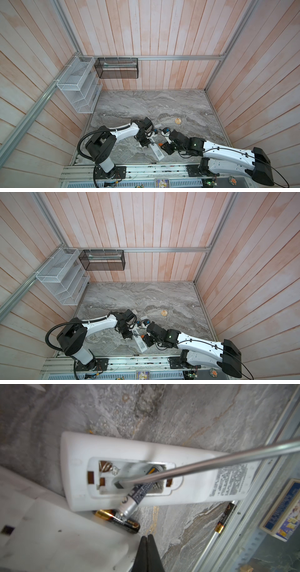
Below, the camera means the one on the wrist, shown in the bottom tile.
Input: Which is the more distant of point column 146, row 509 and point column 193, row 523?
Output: Point column 193, row 523
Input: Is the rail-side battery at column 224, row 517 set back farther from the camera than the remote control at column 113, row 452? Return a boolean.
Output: True
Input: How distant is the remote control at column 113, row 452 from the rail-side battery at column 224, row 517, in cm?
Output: Approximately 16.5 cm
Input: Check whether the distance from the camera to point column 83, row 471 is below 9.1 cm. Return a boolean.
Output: True
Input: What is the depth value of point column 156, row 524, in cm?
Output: Approximately 11.7 cm
